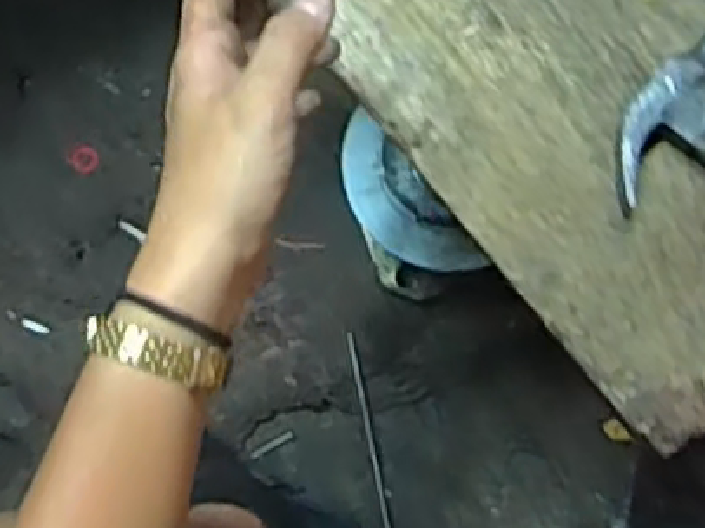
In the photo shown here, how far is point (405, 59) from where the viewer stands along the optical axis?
0.566 metres

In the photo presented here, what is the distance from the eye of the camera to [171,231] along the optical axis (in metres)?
0.385

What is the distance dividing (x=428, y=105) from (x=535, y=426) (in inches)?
14.70

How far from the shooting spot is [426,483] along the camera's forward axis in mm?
859

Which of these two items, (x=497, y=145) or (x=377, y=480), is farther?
(x=377, y=480)

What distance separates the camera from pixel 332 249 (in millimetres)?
873

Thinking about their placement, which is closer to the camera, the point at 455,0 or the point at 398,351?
the point at 455,0

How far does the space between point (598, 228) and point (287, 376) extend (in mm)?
381

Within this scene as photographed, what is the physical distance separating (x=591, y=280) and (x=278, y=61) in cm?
23.7

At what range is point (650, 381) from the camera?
540 mm

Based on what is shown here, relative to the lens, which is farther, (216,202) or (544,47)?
(544,47)

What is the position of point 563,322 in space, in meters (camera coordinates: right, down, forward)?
(0.108, 0.030, 0.550)

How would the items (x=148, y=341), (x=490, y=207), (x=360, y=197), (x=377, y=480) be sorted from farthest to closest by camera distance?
(x=377, y=480) > (x=360, y=197) > (x=490, y=207) > (x=148, y=341)

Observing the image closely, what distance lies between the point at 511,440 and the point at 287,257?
0.231 metres

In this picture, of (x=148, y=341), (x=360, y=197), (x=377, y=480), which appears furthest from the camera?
(x=377, y=480)

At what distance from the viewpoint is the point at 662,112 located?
0.533 metres

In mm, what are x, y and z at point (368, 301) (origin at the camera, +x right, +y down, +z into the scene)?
(13, 30, 867)

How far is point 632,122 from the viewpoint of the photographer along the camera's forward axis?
537mm

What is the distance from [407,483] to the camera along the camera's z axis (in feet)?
2.819

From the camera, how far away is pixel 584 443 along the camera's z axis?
2.758 ft

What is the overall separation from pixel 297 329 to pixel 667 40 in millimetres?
411

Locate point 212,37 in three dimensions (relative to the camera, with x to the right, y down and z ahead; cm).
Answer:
(-5.3, -8.5, 40.7)

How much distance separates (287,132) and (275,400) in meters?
0.515
